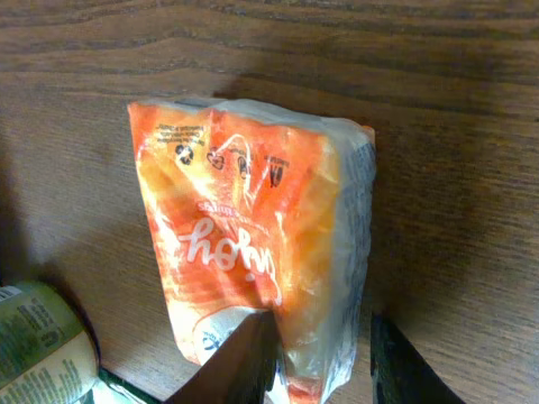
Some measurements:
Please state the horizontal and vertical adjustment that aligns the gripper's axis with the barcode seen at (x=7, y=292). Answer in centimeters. left 14.1 and down 3.6
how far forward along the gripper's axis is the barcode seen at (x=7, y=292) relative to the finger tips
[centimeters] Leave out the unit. 6.0
